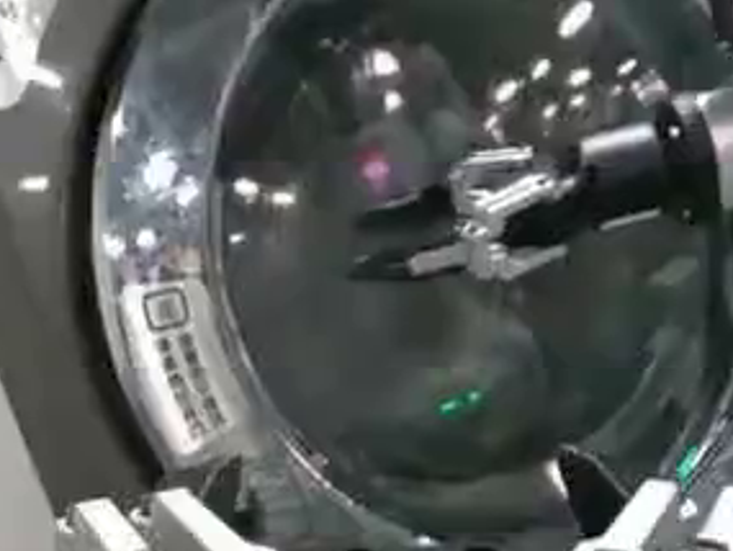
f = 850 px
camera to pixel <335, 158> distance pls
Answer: Around 57.5 centimetres.
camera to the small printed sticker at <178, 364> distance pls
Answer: Around 48.8 centimetres.
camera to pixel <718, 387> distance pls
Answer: Around 59.4 centimetres.
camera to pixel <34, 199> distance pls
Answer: Around 50.0 centimetres.
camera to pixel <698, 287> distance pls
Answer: Around 60.8 centimetres.
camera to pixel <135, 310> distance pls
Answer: Around 48.7 centimetres.
